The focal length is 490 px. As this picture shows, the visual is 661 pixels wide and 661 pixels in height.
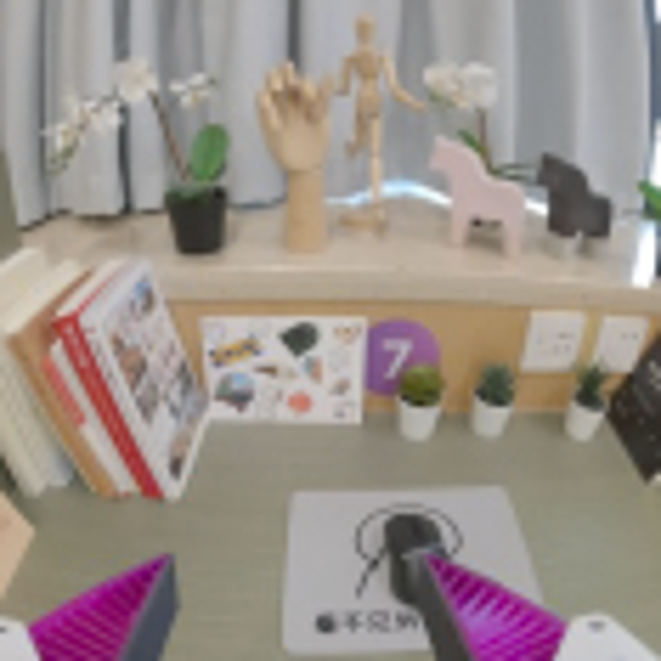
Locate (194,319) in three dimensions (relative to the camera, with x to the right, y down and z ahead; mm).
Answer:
(-173, -16, 620)

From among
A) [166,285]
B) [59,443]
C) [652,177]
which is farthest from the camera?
[652,177]

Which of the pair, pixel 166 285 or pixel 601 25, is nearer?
pixel 166 285

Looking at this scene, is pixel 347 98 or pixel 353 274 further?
pixel 347 98

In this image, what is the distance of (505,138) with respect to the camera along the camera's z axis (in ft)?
2.712

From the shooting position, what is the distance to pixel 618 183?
2.930 feet

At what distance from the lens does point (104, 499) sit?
0.522 meters

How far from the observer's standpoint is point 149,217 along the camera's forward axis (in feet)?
2.746

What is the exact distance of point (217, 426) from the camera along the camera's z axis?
65.4 centimetres

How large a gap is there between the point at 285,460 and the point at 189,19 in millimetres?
858

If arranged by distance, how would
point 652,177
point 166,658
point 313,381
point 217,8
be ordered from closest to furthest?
point 166,658
point 313,381
point 217,8
point 652,177

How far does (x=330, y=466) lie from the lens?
23.30 inches

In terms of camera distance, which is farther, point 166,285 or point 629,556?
point 166,285

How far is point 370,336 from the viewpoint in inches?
24.99

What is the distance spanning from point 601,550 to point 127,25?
1076 mm

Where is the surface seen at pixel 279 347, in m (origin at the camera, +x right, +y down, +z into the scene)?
(-0.065, 0.021, 0.633)

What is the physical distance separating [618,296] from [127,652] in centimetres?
70.0

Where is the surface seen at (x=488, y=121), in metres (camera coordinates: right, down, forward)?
(0.295, -0.387, 0.822)

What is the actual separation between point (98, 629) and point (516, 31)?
1.044m

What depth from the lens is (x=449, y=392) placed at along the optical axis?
0.674 m

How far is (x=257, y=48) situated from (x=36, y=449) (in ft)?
2.322

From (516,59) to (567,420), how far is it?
64.9 cm

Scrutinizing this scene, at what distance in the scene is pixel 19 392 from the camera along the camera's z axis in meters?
0.471
